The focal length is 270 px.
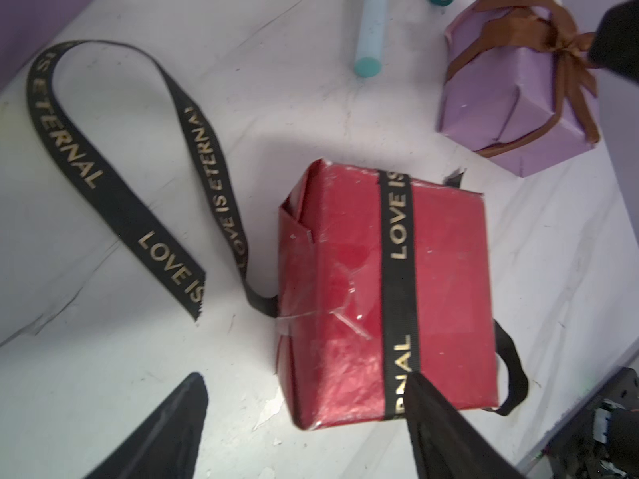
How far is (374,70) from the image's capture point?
25.7 centimetres

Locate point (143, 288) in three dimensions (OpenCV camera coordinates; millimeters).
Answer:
(-117, 30, 174)

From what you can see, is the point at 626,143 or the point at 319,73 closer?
the point at 319,73

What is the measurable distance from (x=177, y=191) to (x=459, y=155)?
0.966ft

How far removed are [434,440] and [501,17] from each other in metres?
0.34

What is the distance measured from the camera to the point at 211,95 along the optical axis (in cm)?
20.7

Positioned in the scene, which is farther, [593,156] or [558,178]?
[593,156]

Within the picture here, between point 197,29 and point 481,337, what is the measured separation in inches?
11.72

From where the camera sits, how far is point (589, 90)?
282mm

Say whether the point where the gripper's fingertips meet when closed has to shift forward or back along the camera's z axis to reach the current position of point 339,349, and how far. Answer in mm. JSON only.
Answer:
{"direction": "forward", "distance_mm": 45}

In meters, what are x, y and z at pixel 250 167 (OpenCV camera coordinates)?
(-0.056, -0.054, 0.213)

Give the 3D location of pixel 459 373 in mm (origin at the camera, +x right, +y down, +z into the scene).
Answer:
(85, 77, 169)

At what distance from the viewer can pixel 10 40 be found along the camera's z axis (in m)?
0.14

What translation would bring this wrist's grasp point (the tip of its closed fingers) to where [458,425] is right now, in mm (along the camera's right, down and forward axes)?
(40, -3, -23)

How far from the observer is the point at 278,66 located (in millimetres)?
233

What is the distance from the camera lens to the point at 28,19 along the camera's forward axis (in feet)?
0.48

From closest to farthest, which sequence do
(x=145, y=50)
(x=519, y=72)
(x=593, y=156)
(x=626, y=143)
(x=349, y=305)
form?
(x=349, y=305) < (x=145, y=50) < (x=519, y=72) < (x=593, y=156) < (x=626, y=143)

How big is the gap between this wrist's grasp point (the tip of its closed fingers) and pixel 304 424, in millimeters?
57

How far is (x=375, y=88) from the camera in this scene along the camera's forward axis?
0.897 feet

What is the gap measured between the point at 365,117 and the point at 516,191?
0.22 metres

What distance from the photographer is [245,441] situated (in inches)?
7.41

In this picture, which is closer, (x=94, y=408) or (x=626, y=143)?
(x=94, y=408)

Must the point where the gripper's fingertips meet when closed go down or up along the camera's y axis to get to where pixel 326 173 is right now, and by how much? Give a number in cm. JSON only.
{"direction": "up", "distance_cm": 8.5}

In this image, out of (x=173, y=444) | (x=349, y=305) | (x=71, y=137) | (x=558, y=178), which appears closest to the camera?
(x=173, y=444)

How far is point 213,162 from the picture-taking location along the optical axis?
0.659ft

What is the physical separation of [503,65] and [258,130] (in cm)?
22.5

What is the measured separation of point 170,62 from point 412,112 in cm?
23.1
